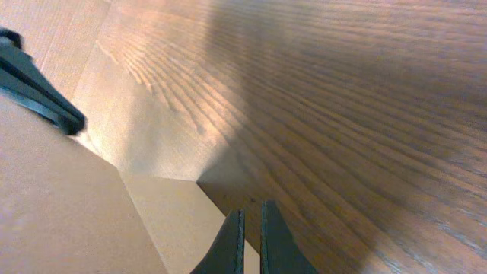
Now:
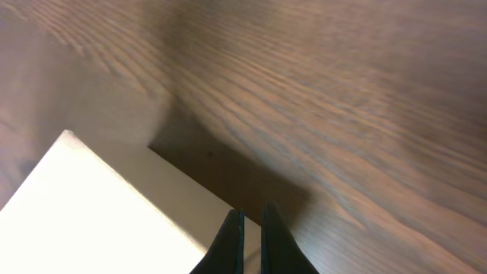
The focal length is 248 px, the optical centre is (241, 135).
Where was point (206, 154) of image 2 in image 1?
[248, 200]
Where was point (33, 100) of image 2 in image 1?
[115, 131]
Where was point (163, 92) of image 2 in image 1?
[211, 128]
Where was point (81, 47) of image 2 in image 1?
[150, 84]
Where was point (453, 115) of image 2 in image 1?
out of view
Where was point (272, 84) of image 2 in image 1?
[323, 124]
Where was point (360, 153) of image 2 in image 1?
[446, 226]
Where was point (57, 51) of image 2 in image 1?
[134, 88]
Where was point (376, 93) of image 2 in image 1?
[472, 141]
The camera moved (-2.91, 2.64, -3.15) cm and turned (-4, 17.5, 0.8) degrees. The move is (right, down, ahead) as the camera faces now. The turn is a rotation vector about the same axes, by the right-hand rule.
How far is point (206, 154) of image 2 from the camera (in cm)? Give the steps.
Match in image 1: (248, 200)
Lens distortion: small
Corrected for the turn = (248, 200) rotated by (4, -17.5, -0.8) degrees = (172, 184)
Shift in x = 172 − 206 = -34 px
Pixels from centre = 172 − 241 = -69 px
Depth = (focal length × move right − pixels from centre × move ahead) / shift = (248 × (-2.91) − (-69) × (-3.15)) / (-34) = (-721.68 − 217.35) / (-34) = -939.03 / (-34) = 27.6 cm
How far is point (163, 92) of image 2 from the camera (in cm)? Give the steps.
Match in image 1: (211, 128)
Lens distortion: small
Corrected for the turn = (211, 128) rotated by (4, -17.5, -0.8) degrees = (128, 110)
Shift in x = 128 − 163 = -35 px
Pixels from centre = 128 − 241 = -113 px
Depth = (focal length × move right − pixels from centre × move ahead) / shift = (248 × (-2.91) − (-113) × (-3.15)) / (-35) = (-721.68 − 355.95) / (-35) = -1077.63 / (-35) = 30.8 cm
